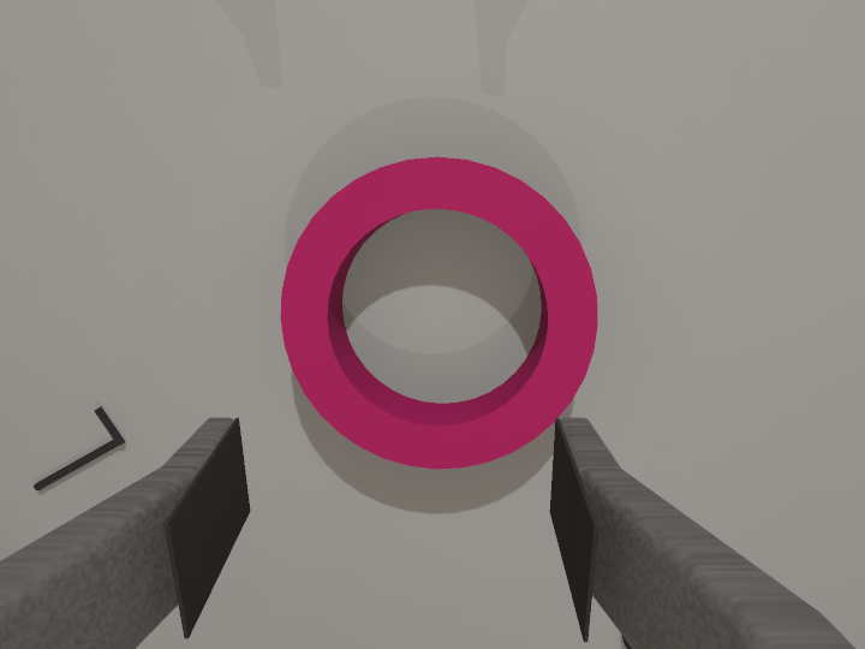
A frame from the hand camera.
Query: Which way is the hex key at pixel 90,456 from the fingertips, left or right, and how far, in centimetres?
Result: left: 13.7 cm
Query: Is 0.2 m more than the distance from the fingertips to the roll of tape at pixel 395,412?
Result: yes
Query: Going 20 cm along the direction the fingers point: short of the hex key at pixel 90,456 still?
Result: no
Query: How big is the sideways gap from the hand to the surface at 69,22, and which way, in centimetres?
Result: left: 12.7 cm
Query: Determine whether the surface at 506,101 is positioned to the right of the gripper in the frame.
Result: yes
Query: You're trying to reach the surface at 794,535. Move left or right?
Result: right
